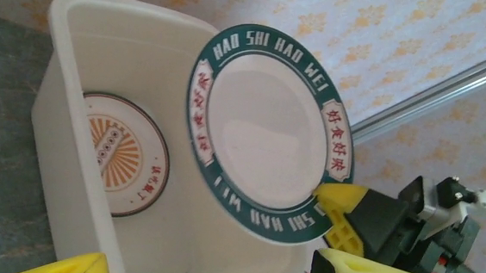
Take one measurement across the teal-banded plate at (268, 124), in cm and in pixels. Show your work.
Actual size ≈ 17.4 cm
Edges: (225, 30), (314, 238)
Apparent size = √((314 - 225)² + (238 - 30)²) = 226 px
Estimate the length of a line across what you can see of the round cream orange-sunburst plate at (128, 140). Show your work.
Actual size ≈ 16.7 cm
Edges: (116, 95), (146, 208)
Apparent size = √((146 - 116)² + (208 - 95)²) = 117 px
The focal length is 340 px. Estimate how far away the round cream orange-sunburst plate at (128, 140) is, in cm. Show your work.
Depth = focal length × actual size / apparent size = 340 × 16.7 / 117 = 48.5 cm
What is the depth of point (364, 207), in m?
0.263
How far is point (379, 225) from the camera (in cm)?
25.5
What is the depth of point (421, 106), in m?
0.776
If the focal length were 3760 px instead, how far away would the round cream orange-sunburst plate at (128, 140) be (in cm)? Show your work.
Depth = focal length × actual size / apparent size = 3760 × 16.7 / 117 = 536.7 cm
